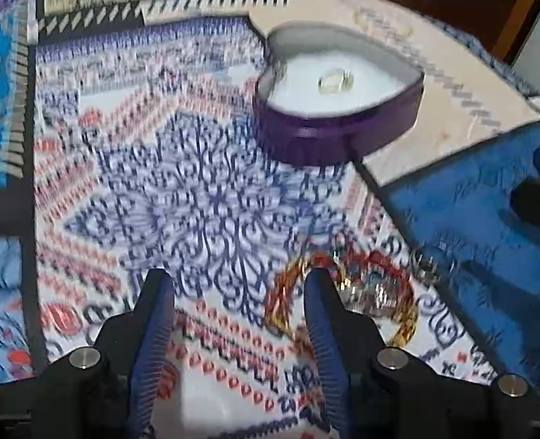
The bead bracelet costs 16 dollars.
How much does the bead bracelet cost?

16 dollars

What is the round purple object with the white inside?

It looks like a small round dish or lid, purple on the outside and white on the inside.

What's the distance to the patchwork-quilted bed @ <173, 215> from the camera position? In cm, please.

Approx. 19.1 cm.

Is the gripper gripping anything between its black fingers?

No, the fingers are apart and nothing appears to be gripped between them.

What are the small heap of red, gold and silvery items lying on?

A patterned cloth

